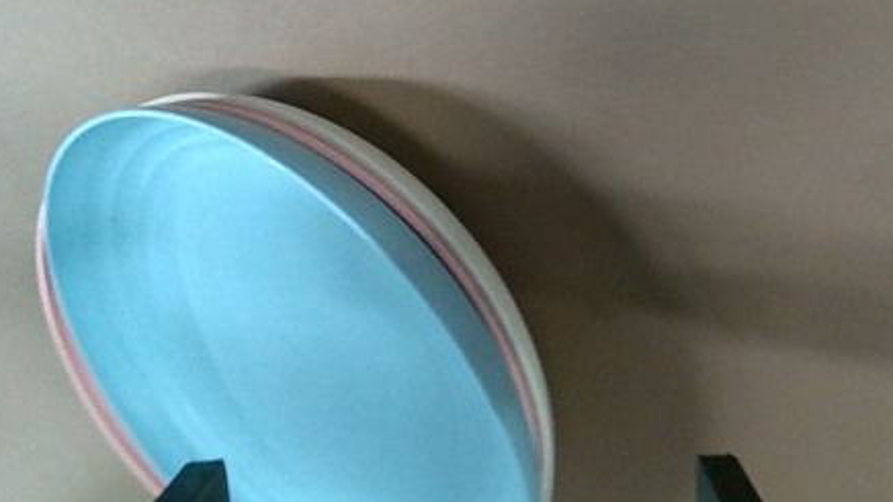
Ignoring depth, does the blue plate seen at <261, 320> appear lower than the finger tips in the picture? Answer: No.
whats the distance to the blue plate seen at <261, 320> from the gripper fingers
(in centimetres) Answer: About 13.6 centimetres straight-line.
